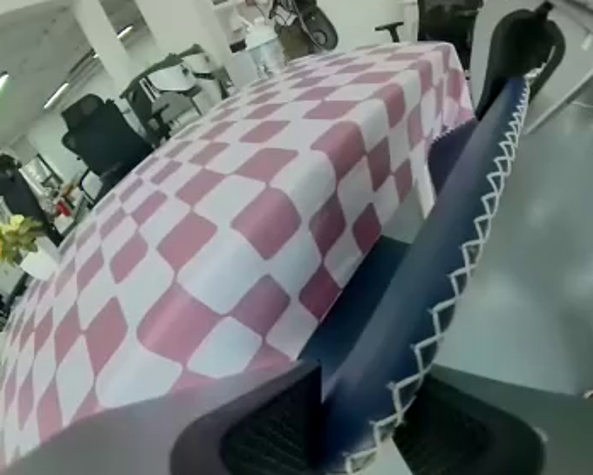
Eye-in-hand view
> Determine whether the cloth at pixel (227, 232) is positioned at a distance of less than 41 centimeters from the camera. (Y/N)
Y
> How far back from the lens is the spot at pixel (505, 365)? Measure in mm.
572 millimeters
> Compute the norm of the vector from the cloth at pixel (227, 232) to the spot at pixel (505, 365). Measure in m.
0.861 meters
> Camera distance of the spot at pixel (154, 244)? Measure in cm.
31.6 centimeters
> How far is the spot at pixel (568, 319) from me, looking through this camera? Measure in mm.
529 millimeters
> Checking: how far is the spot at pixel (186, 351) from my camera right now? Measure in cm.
24.8 centimeters
